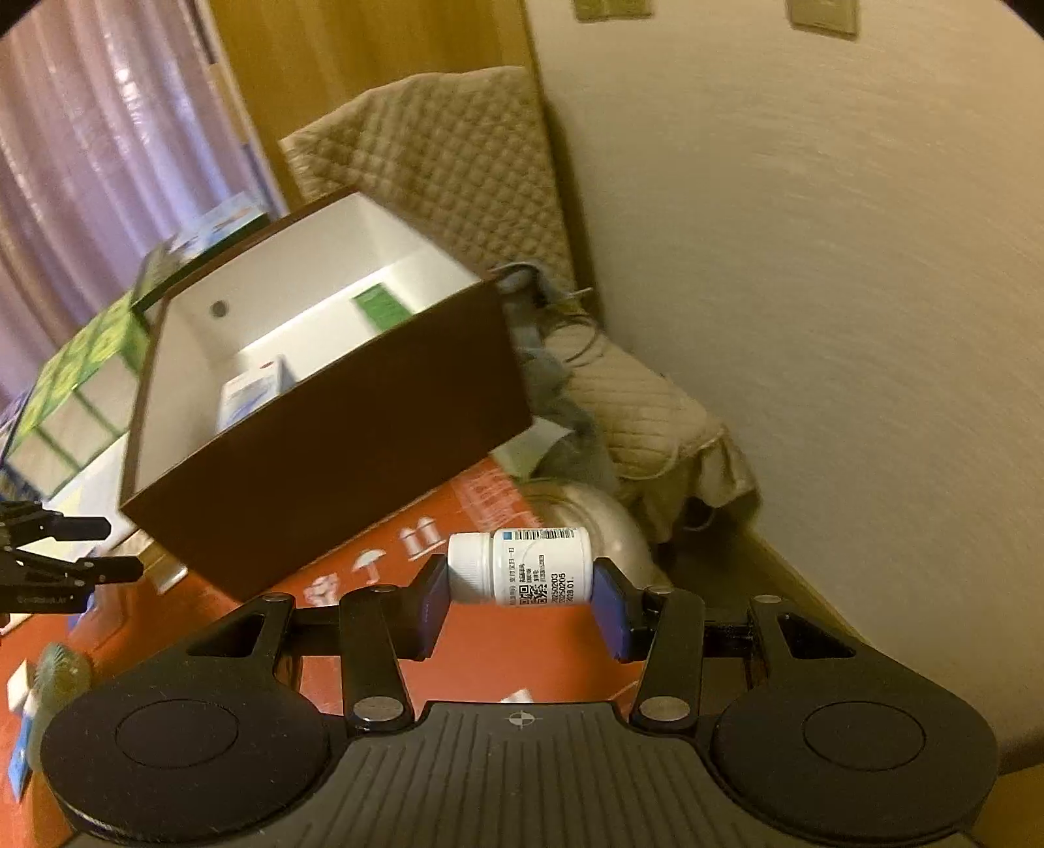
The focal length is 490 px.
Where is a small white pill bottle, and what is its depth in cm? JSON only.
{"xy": [534, 566], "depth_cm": 12.8}
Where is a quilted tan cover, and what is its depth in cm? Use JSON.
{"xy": [451, 151], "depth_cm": 67.4}
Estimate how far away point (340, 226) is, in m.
0.477
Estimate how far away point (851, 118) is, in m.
0.335
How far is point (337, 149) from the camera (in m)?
0.587
